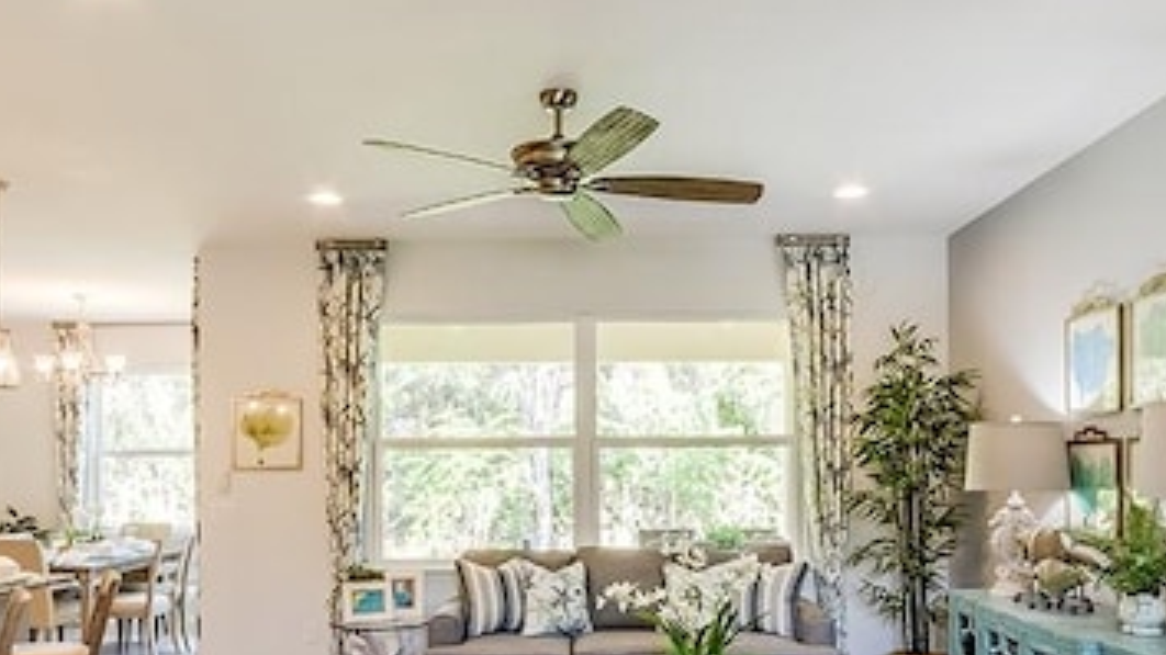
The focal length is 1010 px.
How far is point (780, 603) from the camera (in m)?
5.238
